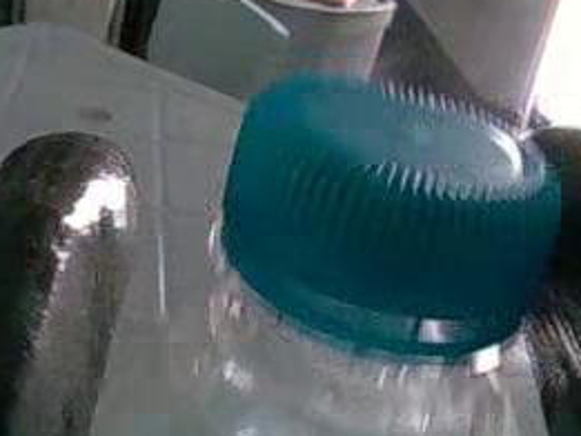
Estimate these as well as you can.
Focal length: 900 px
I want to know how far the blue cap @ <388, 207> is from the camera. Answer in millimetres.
Estimated at 78 millimetres.

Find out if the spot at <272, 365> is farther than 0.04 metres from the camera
Yes.

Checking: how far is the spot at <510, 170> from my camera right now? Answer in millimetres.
85 millimetres, roughly.

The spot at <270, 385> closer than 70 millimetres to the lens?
No.

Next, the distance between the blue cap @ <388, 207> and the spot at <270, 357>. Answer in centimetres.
Roughly 2.4 centimetres.

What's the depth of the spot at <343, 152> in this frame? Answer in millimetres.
Approximately 79 millimetres.

